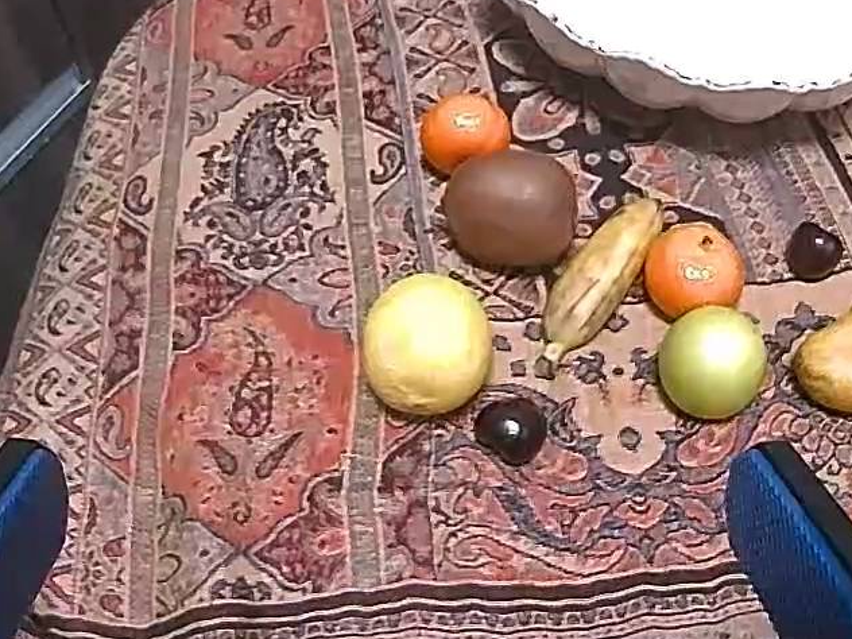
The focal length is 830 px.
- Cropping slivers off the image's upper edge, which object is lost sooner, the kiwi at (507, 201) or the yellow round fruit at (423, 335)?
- The kiwi.
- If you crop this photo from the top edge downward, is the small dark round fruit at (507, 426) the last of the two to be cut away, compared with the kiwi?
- Yes.
